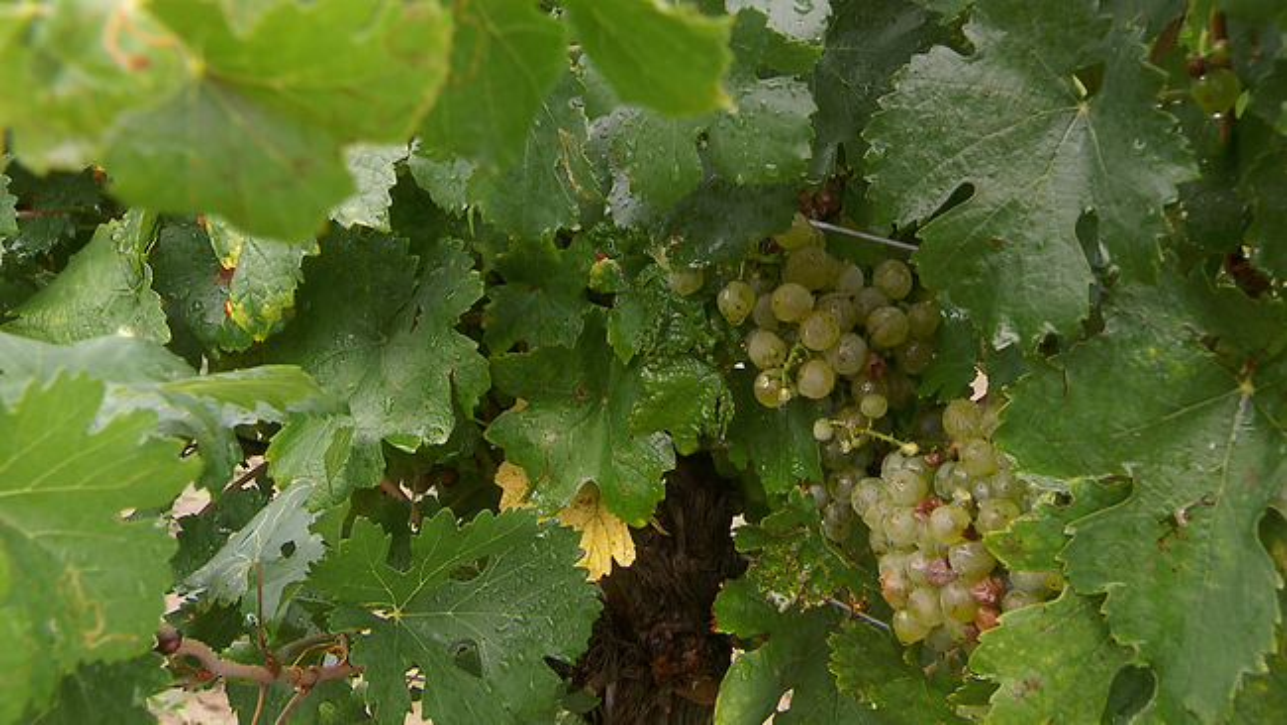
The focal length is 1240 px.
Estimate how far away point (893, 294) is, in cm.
58.0
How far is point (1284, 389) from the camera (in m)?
0.44
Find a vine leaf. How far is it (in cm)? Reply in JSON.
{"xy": [379, 355], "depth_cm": 65.8}
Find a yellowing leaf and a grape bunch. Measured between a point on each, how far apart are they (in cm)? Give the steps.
Yellowing leaf: pixel (598, 533), depth ~ 66.2 cm
Grape bunch: pixel (947, 533), depth ~ 51.8 cm
Gap in the image plane ~ 15.2 cm
Depth gap = 66.2 - 51.8 = 14.4 cm
Straight-line distance = sqrt(gap in the image plane**2 + depth gap**2) = sqrt(15.2**2 + 14.4**2) = 20.9 cm
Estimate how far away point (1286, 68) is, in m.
0.41
